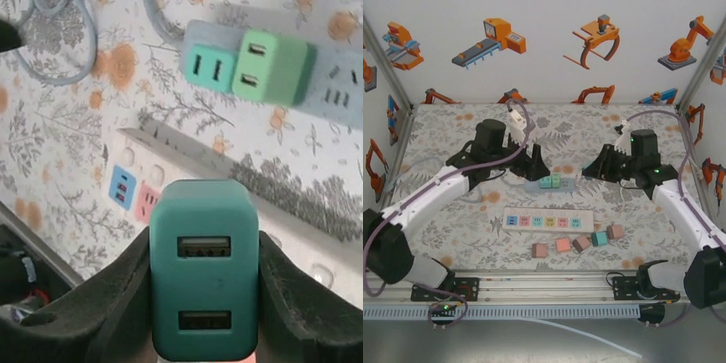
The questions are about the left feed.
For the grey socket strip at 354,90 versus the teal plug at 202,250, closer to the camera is the teal plug.
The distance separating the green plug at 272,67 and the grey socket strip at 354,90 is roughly five centimetres.
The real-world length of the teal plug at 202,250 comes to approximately four centimetres.
